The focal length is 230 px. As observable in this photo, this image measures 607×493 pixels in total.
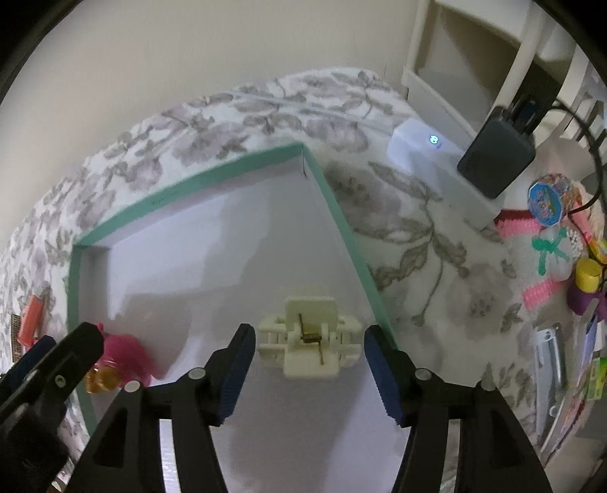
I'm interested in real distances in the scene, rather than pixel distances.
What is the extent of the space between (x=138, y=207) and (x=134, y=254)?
0.131ft

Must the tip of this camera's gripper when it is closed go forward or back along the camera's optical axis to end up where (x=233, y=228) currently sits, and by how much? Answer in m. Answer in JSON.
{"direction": "forward", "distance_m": 0.030}

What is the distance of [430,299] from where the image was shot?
14.2cm

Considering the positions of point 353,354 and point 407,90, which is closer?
point 353,354

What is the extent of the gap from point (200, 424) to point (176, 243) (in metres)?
0.14

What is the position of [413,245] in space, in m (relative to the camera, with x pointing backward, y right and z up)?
(-0.156, 0.076, 0.016)

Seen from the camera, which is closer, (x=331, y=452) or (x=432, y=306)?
(x=331, y=452)

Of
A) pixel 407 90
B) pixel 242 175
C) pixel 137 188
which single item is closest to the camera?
pixel 242 175

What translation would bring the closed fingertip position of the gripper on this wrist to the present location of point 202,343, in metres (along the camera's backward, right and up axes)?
(-0.004, -0.068, -0.012)

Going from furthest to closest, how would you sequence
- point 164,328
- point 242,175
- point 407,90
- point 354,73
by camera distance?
1. point 407,90
2. point 354,73
3. point 242,175
4. point 164,328

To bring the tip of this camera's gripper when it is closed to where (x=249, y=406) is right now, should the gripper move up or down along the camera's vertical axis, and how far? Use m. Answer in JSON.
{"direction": "down", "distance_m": 0.047}

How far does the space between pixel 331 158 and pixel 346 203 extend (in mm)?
49

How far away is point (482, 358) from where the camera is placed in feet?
0.41

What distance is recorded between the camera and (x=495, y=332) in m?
0.13

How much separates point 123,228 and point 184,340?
11.3 centimetres

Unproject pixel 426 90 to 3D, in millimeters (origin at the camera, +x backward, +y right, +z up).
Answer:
(-246, 182, 273)

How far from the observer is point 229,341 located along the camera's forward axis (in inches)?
5.26

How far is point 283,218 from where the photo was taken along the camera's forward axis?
16.1cm

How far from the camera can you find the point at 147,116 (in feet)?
0.77

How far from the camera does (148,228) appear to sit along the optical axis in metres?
0.16

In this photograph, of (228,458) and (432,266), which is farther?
(432,266)

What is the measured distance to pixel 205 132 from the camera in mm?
204

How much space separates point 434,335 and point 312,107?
0.25 metres

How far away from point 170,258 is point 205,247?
30mm

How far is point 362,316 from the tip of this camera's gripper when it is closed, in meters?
0.03

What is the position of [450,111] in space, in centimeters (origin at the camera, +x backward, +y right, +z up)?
(-22.1, 19.5, 21.3)

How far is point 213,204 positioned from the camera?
0.17 m
